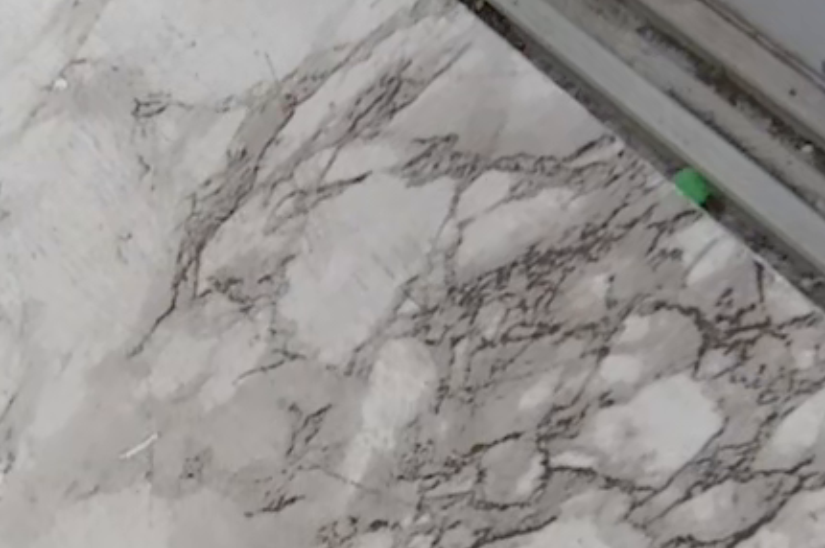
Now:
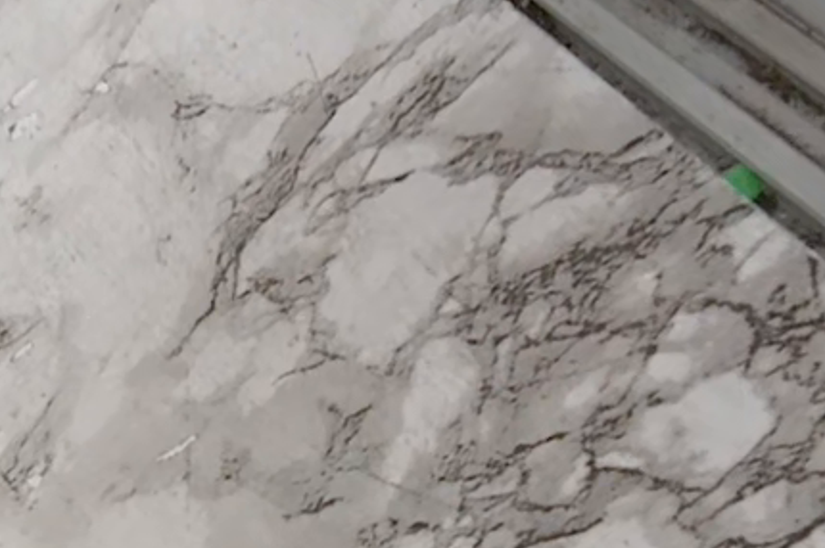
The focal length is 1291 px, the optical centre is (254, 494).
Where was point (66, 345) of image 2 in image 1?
[27, 343]
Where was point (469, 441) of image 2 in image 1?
[426, 440]
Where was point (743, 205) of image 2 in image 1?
[692, 210]
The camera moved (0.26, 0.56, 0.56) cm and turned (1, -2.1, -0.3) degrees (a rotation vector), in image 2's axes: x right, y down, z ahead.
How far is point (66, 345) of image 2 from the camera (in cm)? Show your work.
Match in image 1: (27, 343)
Lens distortion: small, but non-square pixels can throw off triangulation
Depth ≈ 39.6 cm
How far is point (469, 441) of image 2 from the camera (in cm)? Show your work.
Match in image 1: (426, 440)
Lens distortion: small
With the camera's turn undone = (426, 440) rotated by (-1, 2.1, 0.3) degrees = (475, 463)
Parallax in y = 463 − 441 = 22 px
Pixels from centre = 463 − 494 = -31 px
Depth = (focal length × move down − pixels from centre × move ahead) / parallax = (1291 × 0.56 − (-31) × 0.56) / 22 = (722.96 − (-17.36)) / 22 = 740.32 / 22 = 33.7 cm
